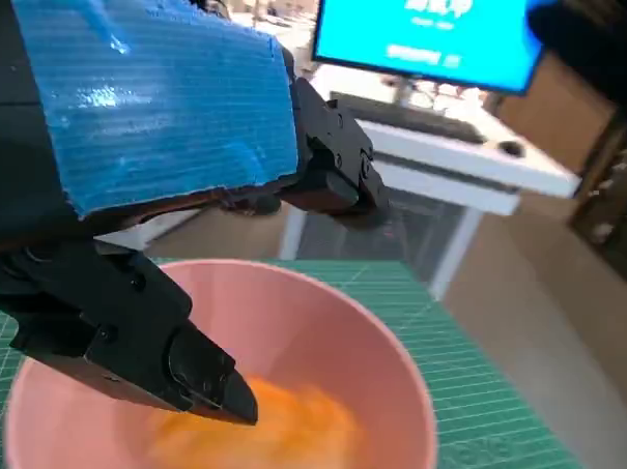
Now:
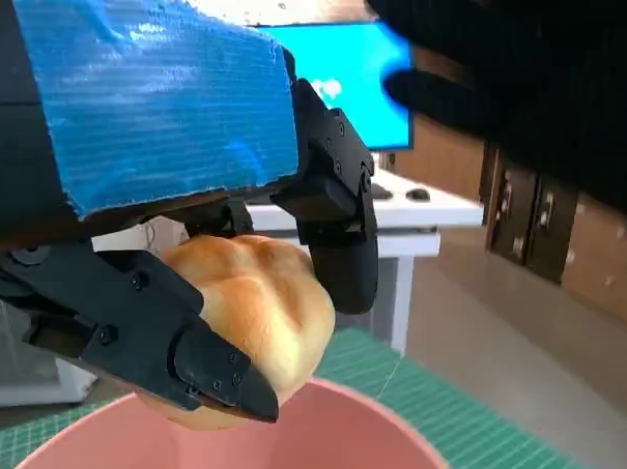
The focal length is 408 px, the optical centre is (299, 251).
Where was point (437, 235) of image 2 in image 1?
[516, 196]
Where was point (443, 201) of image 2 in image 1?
[535, 162]
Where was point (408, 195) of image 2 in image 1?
[501, 146]
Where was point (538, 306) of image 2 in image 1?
[597, 298]
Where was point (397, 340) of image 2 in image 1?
[438, 286]
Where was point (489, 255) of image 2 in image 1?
[567, 231]
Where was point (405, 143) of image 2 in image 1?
[519, 88]
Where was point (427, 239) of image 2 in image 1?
[503, 198]
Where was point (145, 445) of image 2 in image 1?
[194, 303]
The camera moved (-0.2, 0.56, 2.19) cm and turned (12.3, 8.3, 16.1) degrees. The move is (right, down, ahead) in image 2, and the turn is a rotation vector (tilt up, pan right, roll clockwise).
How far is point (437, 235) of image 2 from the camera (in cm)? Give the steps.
Match in image 1: (516, 196)
Lens distortion: small
With the camera's turn undone = (516, 196) rotated by (-12.3, -8.3, -16.1) degrees = (433, 238)
Parallax in x = 433 − 437 = -4 px, too small to triangulate
Estimated depth ≈ 106.5 cm
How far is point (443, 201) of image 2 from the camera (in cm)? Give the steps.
Match in image 1: (535, 162)
Lens distortion: small
With the camera's turn undone = (535, 162) rotated by (-12.3, -8.3, -16.1) degrees = (437, 205)
Parallax in x = 437 − 443 = -6 px, too small to triangulate
Estimated depth ≈ 111.7 cm
